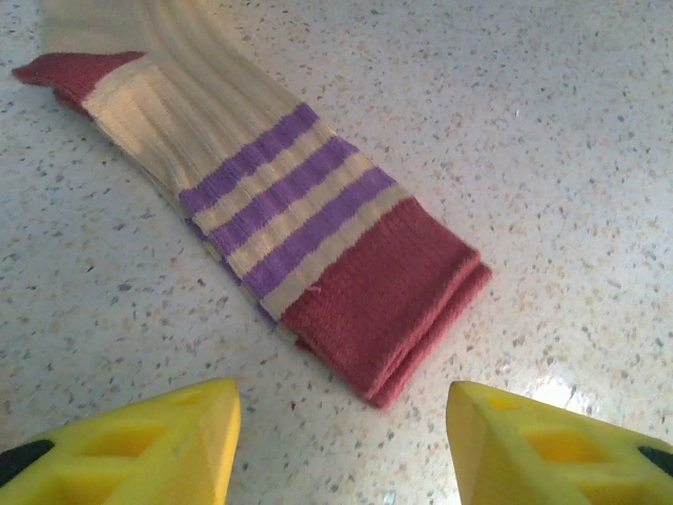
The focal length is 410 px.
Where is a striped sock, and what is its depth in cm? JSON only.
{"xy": [340, 255], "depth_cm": 16.5}
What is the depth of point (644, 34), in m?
0.24
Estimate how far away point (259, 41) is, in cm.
20.8
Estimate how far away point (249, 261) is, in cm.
16.6
